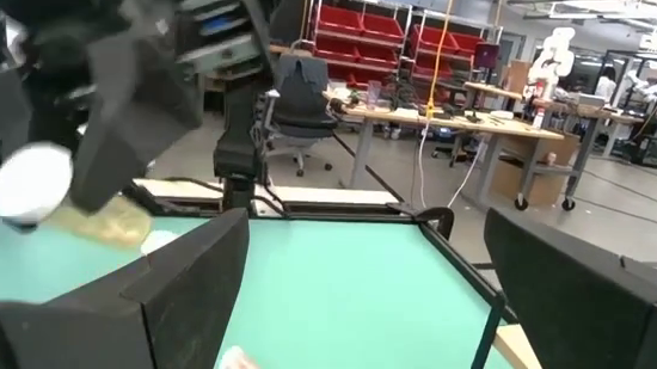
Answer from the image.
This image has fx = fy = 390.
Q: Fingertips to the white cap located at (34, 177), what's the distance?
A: 0.127 m.
